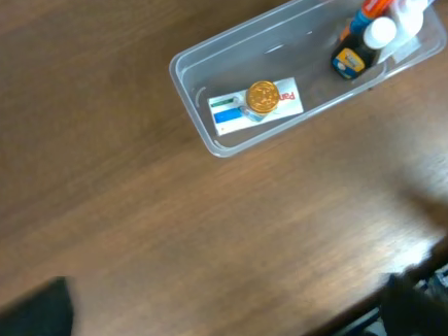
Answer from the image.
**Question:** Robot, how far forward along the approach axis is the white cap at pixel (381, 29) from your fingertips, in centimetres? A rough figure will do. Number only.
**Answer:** 35

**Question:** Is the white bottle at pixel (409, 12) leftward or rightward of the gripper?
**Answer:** right

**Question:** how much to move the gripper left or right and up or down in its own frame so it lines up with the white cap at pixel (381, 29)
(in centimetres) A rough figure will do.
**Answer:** 17 to the right, 5 up

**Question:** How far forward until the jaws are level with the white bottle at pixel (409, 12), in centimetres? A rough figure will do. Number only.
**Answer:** 37

